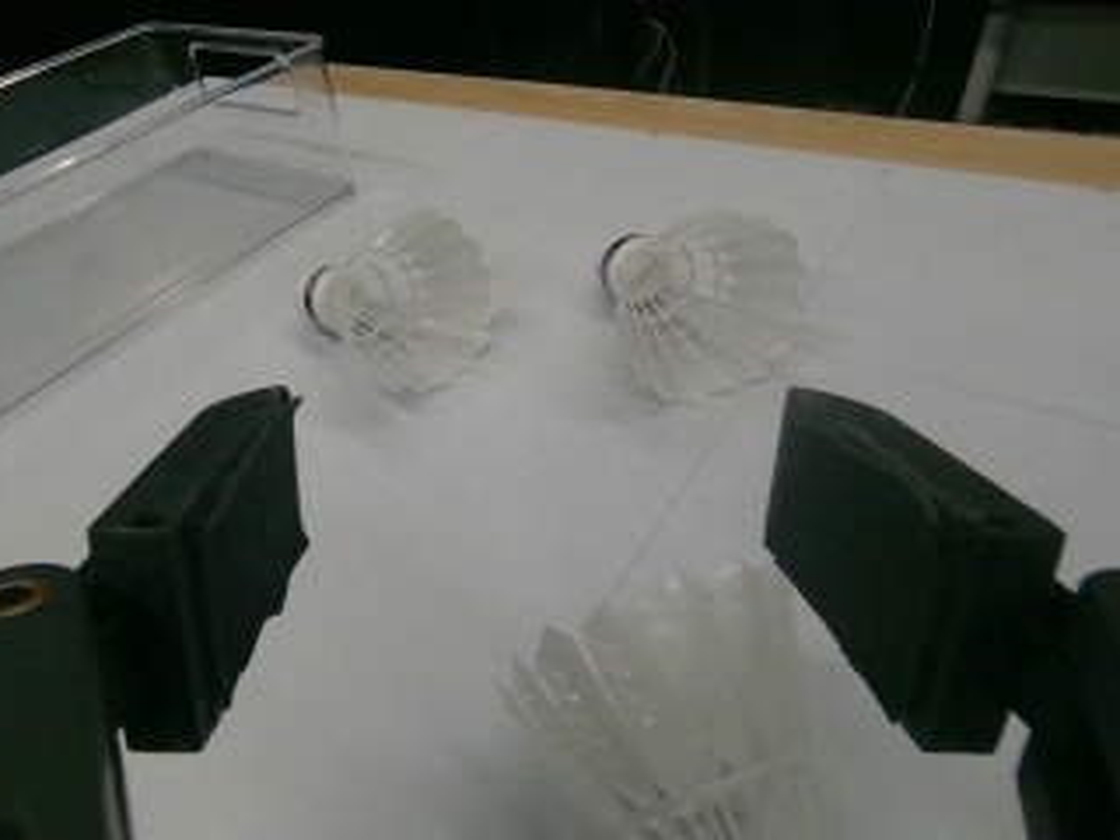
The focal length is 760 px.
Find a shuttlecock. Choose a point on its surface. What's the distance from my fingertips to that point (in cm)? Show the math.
Where the fingertips would meet: at (535, 464), depth ≈ 11.2 cm
Shuttlecock: at (680, 712), depth ≈ 12.9 cm
Ahead = object depth - fingertip depth = 12.9 - 11.2 = 1.7 cm
Right of the fingertips ≈ 2.6 cm
Down from the fingertips ≈ 4.3 cm
Distance = sqrt(ahead^2 + right^2 + down^2) = sqrt(1.7^2 + 2.6^2 + 4.3^2) = 5.3 cm
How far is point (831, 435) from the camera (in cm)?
8.5
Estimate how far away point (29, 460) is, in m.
0.277
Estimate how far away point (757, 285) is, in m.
0.255
